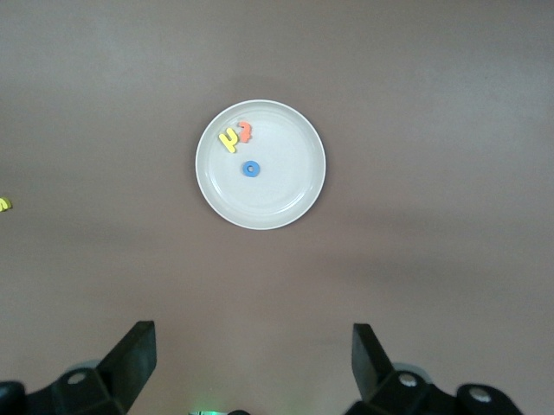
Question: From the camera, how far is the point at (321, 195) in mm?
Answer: Looks like 545 mm.

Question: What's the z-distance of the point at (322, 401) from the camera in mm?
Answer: 644 mm.

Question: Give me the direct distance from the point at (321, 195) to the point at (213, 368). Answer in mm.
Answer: roughly 384 mm

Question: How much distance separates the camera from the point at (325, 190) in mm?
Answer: Approximately 543 mm.

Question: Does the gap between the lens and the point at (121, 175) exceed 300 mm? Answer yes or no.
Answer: yes

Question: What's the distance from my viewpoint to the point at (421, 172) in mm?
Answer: I'd estimate 536 mm.

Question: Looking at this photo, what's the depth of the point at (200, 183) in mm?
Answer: The depth is 513 mm.

